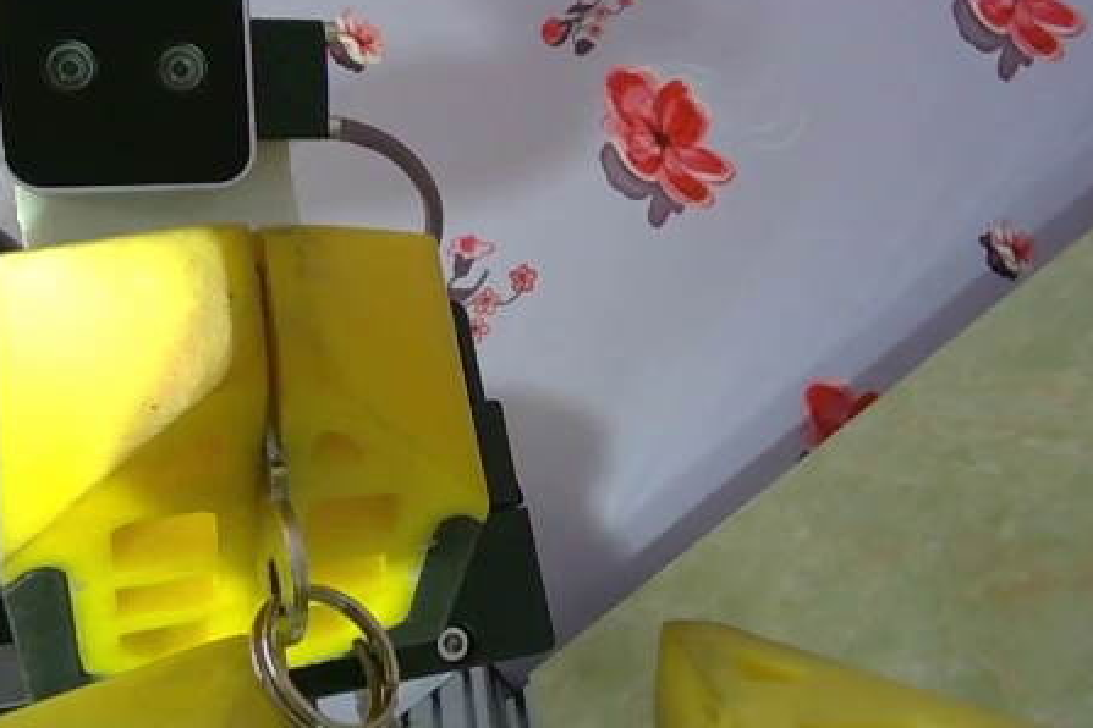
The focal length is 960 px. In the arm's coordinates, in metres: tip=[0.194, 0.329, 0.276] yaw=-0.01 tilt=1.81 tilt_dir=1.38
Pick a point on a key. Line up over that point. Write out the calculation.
Key: at (279, 531)
Where the gripper would land: (472, 672)
Offset right in the image: about -0.005 m
Offset up in the image: about -0.001 m
Image right, in the arm's axes = (cos(yaw), sin(yaw)) = (cos(-0.01), sin(-0.01)) = (1.000, -0.010)
Image up, in the arm's axes = (-sin(yaw), cos(yaw)) = (0.010, 1.000)
Move = offset right * image right + offset up * image up = -0.005 * (1.000, -0.010) + (-0.001) * (0.010, 1.000) = (-0.005, -0.001) m
Target = tip + move = (0.194, 0.329) + (-0.005, -0.001) = (0.189, 0.328) m
Length of the move = sqrt((-0.005)^2 + (-0.001)^2) = 0.005 m
Lined up before moving (within 0.02 m)? 0.005 < 0.02, so yes
